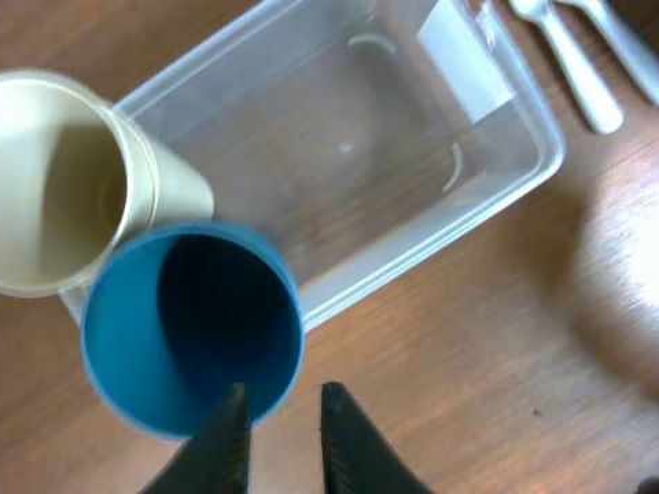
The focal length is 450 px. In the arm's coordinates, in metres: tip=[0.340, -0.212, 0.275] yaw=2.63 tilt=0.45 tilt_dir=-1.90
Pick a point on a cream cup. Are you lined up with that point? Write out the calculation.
Cream cup: pixel (29, 180)
Spot straight below the gripper: (316, 282)
Gap right in the picture: about -0.141 m
Gap up in the picture: about 0.064 m
Picture right, in the arm's axes = (cos(yaw), sin(yaw)) = (cos(2.63), sin(2.63)) = (-0.872, 0.490)
Picture up, in the arm's axes = (-sin(yaw), cos(yaw)) = (-0.490, -0.872)
Move = gap right * picture right + gap up * picture up = -0.141 * (-0.872, 0.490) + 0.064 * (-0.490, -0.872) = (0.092, -0.125) m
Target = tip + move = (0.340, -0.212) + (0.092, -0.125) = (0.432, -0.337) m
Distance to move = sqrt(0.092^2 + (-0.125)^2) = 0.155 m
Lined up (within 0.02 m)? 0.155 >= 0.02, so no
